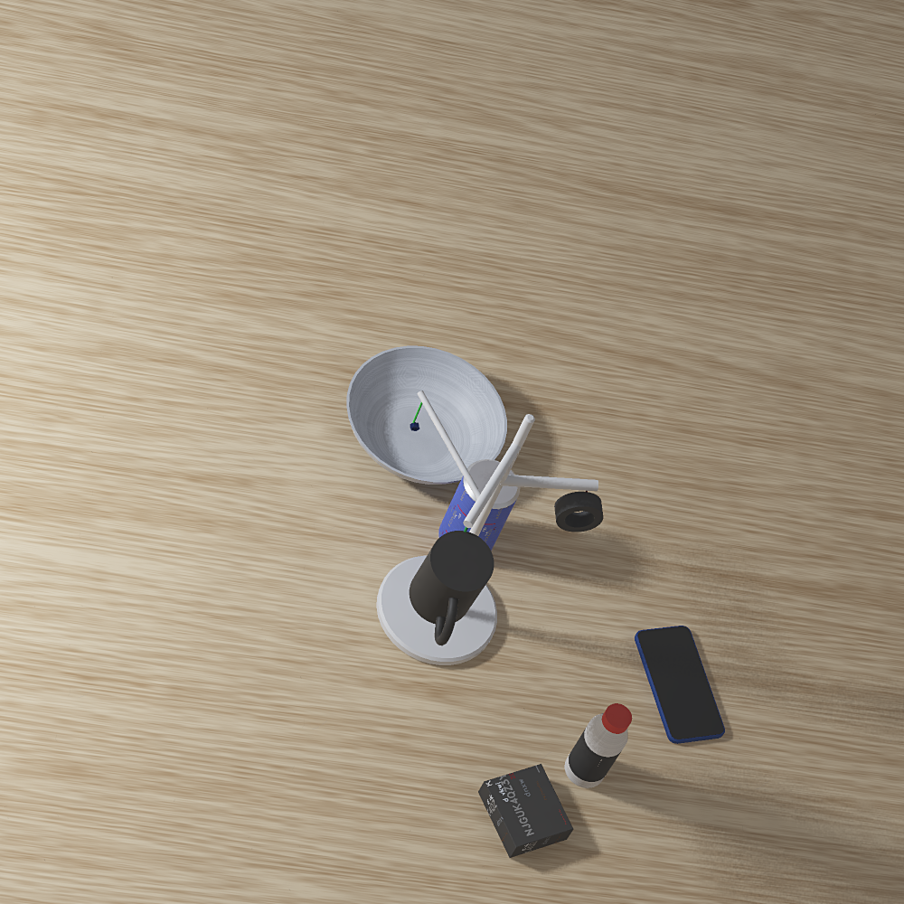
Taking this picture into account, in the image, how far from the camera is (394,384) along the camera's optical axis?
3.037 metres

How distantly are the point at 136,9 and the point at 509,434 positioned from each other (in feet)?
2.511

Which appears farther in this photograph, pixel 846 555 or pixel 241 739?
pixel 846 555

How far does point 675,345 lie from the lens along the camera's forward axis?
3.205m

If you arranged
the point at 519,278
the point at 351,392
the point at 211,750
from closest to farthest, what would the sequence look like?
1. the point at 211,750
2. the point at 351,392
3. the point at 519,278

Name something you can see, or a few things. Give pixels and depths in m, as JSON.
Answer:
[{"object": "mug", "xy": [450, 580], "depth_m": 2.537}]

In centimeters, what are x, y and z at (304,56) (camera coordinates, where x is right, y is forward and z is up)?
(-19.3, 332.2, 51.6)

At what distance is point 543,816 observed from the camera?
2746 millimetres

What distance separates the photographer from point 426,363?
3043mm

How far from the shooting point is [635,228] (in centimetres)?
330.0

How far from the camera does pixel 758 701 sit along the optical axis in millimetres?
2934

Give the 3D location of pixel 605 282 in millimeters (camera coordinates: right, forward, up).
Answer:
(194, 3234, 215)

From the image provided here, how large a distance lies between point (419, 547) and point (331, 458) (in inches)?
5.92

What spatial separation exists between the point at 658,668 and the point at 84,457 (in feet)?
2.283

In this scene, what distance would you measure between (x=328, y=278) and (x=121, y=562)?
49.9 cm

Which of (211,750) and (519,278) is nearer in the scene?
(211,750)

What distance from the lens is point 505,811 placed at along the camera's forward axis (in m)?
2.738

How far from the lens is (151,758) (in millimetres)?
2697
